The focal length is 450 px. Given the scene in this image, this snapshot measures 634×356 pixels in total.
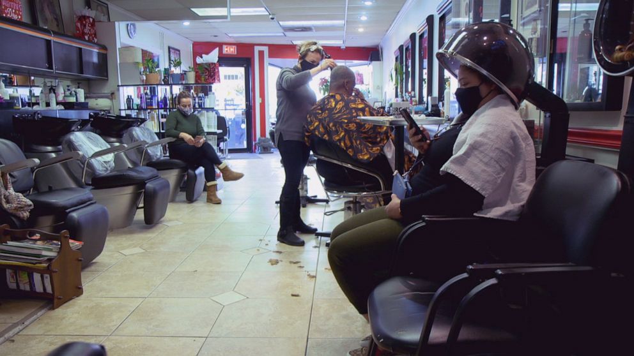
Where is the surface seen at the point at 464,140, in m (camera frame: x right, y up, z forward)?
(0.44, 0.11, 1.34)

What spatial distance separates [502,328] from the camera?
1084 mm

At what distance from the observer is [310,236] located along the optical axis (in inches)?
135

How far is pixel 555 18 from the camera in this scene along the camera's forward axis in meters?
2.19

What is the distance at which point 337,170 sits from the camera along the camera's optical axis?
106 inches

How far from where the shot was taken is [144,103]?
576 centimetres

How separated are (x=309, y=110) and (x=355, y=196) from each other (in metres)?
0.65

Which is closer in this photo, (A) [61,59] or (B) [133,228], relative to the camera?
(B) [133,228]

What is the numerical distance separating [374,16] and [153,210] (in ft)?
18.5

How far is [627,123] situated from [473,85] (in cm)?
48

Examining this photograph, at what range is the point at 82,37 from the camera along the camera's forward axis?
19.4 ft

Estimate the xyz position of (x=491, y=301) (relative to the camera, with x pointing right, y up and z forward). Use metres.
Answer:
(0.45, -0.32, 1.18)

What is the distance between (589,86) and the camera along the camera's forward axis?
1889 millimetres

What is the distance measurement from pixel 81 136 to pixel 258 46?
7563mm

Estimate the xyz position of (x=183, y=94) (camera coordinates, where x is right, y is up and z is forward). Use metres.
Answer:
(-1.50, 0.93, 5.07)

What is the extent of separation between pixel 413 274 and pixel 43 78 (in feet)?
17.9

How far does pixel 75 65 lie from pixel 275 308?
482cm

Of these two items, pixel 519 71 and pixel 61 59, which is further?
pixel 61 59

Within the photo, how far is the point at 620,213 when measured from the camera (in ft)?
3.25

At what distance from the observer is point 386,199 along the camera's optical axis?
107 inches

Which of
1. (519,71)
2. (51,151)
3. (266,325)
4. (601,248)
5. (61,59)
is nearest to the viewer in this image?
(601,248)

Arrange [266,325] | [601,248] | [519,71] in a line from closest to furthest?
[601,248] → [519,71] → [266,325]

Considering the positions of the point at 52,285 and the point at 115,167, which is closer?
the point at 52,285
